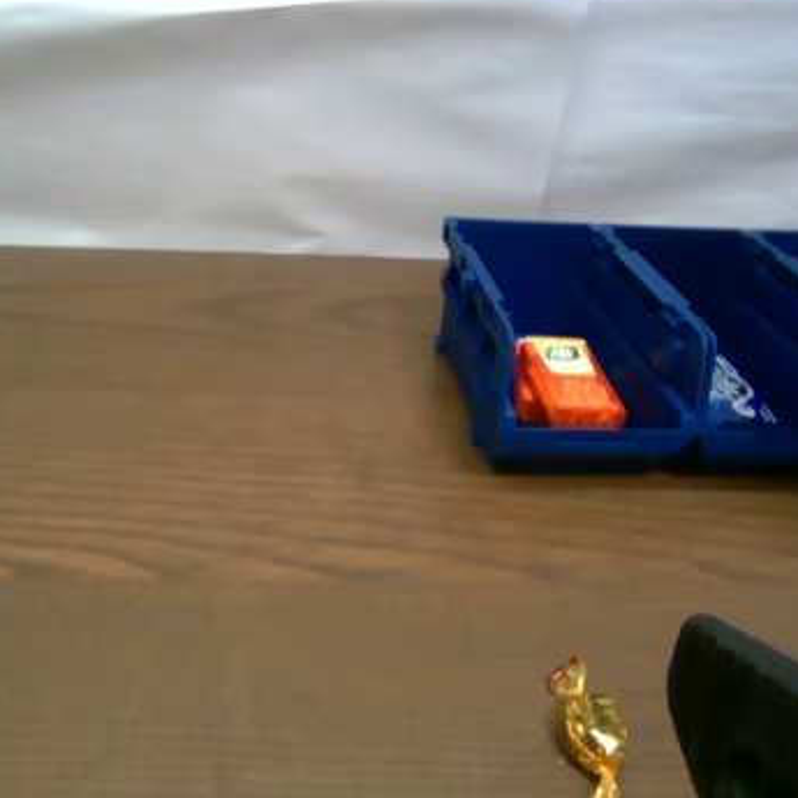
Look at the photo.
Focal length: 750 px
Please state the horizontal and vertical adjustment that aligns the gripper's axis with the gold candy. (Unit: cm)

right by 9.5, down by 14.4

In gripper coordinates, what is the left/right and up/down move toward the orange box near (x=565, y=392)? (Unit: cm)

right by 11.8, down by 9.7

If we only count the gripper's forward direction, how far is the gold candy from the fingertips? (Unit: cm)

11.2

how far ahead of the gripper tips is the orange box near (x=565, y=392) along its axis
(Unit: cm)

27.0

